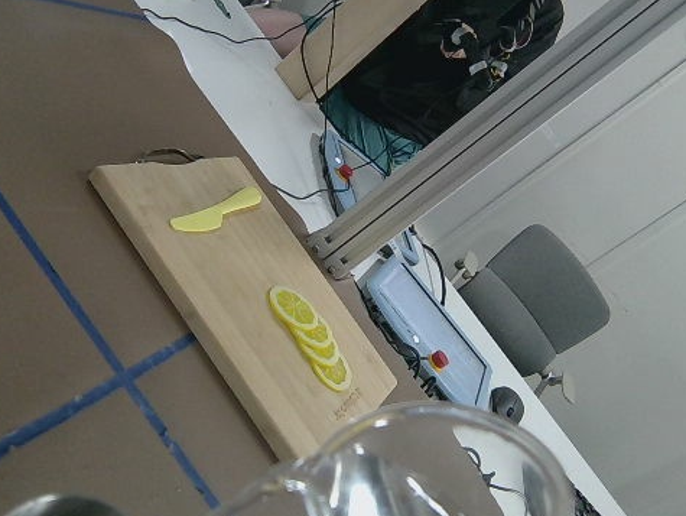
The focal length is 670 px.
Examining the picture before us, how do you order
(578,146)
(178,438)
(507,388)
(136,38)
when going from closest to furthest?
(178,438)
(136,38)
(507,388)
(578,146)

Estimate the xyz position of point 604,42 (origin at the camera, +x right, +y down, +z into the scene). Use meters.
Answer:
(0.272, -0.224, 0.673)

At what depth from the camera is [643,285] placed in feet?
8.327

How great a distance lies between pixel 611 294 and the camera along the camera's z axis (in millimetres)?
2584

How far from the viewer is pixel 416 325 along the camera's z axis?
3.803 ft

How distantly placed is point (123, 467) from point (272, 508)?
0.439 feet

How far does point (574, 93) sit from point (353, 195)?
635 mm

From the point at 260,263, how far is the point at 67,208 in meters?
0.206

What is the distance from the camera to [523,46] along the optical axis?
4.527 feet

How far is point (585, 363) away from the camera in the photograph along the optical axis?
2681mm

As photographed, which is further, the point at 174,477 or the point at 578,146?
the point at 578,146

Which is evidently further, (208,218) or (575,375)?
(575,375)

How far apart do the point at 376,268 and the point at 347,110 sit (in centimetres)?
62.1

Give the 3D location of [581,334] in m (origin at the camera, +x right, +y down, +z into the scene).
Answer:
(0.836, 0.269, 2.326)

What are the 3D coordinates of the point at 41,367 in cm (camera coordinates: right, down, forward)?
(-19.7, 7.2, 45.1)

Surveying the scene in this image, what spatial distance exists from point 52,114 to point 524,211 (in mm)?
2233

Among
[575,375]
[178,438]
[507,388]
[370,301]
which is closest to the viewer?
[178,438]

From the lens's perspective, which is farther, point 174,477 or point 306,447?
point 306,447

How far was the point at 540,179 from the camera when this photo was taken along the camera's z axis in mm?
2567

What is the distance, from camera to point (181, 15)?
1258mm

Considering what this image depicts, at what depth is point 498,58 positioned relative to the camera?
1.359 meters

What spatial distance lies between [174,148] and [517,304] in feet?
5.960

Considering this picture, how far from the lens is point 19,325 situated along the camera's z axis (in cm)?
45.7
